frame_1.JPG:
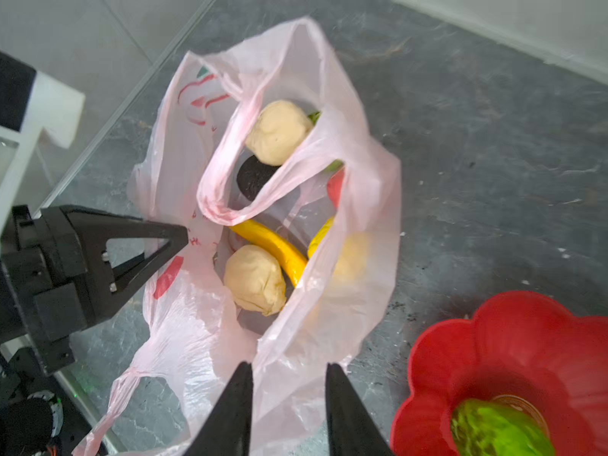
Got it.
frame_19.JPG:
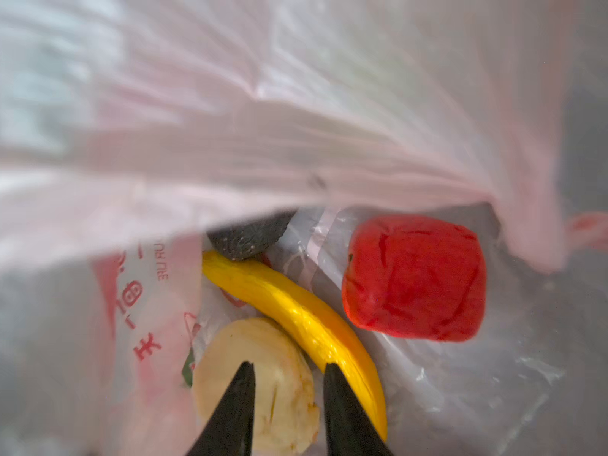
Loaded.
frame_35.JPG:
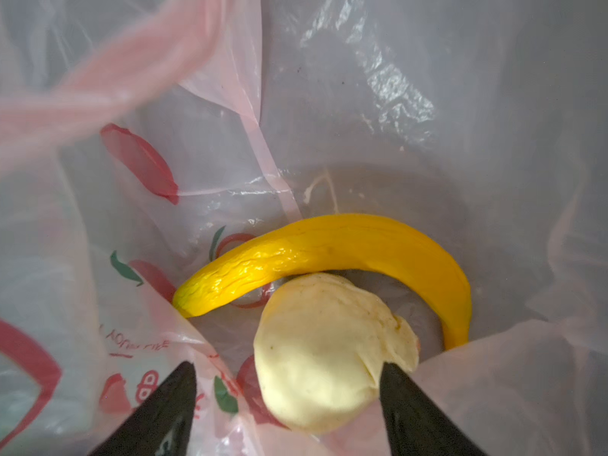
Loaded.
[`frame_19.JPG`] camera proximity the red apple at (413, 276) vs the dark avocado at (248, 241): The red apple.
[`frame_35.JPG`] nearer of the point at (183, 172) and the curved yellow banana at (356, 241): The curved yellow banana at (356, 241).
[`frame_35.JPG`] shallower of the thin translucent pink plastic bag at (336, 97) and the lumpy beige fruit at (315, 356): The lumpy beige fruit.
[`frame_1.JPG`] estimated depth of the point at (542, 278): 0.30 m.
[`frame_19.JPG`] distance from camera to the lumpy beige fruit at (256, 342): 0.15 m.
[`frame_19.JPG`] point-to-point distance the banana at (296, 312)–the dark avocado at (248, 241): 0.05 m.
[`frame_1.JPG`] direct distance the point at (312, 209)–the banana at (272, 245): 0.07 m.
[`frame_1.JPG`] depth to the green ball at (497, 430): 0.20 m.
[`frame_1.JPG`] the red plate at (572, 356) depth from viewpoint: 0.26 m.
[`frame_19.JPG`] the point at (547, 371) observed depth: 0.16 m.
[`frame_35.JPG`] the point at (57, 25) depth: 0.17 m.
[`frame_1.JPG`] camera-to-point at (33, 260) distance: 0.12 m.
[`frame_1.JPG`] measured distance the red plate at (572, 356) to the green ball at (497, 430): 0.14 m.
